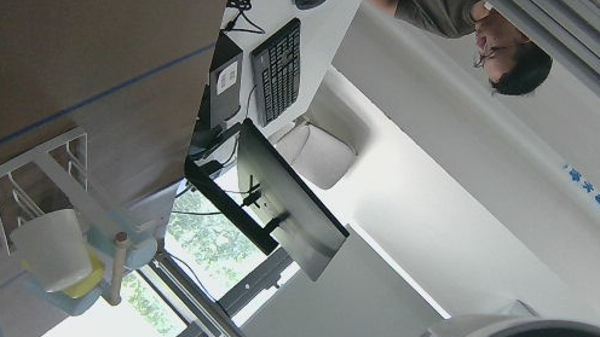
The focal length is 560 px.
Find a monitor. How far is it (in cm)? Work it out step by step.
Position in the image: (287, 207)
Opposite edges: (237, 151), (331, 259)
Apparent size = √((331 − 237)² + (259 − 151)²) = 143 px
Physical size ≈ 31.8 cm
Distance from the camera = focal length × physical size ÷ apparent size = 560 × 31.8 ÷ 143 = 124.5 cm
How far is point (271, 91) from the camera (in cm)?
148.1
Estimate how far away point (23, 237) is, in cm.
66.7
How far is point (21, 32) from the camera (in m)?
0.559
